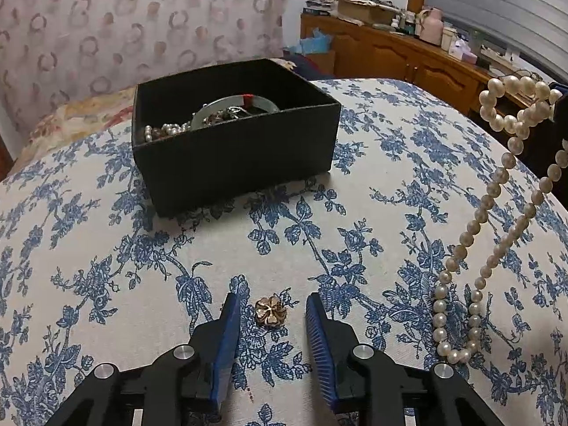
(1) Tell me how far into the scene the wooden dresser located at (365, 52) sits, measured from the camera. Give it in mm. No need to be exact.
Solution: around 1325 mm
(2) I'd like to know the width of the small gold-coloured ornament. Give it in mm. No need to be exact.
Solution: around 15 mm
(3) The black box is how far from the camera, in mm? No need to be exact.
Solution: around 152 mm
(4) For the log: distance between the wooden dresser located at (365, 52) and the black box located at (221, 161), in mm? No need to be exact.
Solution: around 1700 mm
